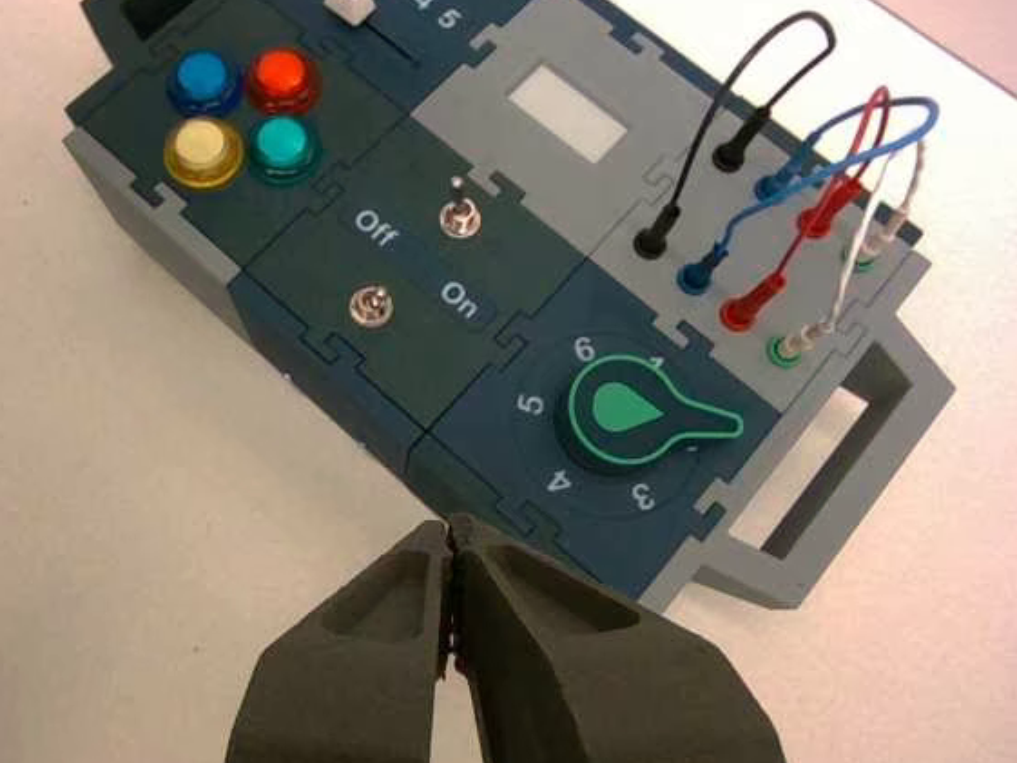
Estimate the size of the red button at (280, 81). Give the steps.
Physical span: about 2.9 cm
Endpoints: (249, 81), (318, 81)
Apparent span = 318 - 249 = 69 px
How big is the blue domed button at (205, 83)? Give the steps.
Physical span: about 2.9 cm
Endpoints: (169, 83), (238, 83)
Apparent span = 238 - 169 = 69 px
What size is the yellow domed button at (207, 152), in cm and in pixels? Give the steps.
Physical span: about 3.2 cm
Endpoints: (165, 152), (243, 152)
Apparent span = 243 - 165 = 78 px
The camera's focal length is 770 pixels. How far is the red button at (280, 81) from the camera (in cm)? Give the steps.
Distance from the camera = focal length * physical span / apparent span = 770 * 2.9 / 69 = 32.4 cm
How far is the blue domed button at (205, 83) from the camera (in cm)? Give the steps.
Distance from the camera = focal length * physical span / apparent span = 770 * 2.9 / 69 = 32.4 cm
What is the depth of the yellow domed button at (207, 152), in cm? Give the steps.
Distance from the camera = focal length * physical span / apparent span = 770 * 3.2 / 78 = 31.6 cm
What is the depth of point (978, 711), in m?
0.361
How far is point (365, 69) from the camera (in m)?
0.338
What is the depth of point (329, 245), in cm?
31.6
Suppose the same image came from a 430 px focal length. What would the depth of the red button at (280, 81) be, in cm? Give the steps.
Distance from the camera = focal length * physical span / apparent span = 430 * 2.9 / 69 = 18.1 cm
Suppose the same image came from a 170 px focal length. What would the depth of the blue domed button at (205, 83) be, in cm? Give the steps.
Distance from the camera = focal length * physical span / apparent span = 170 * 2.9 / 69 = 7.1 cm
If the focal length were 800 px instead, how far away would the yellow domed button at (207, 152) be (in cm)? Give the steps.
Distance from the camera = focal length * physical span / apparent span = 800 * 3.2 / 78 = 32.8 cm
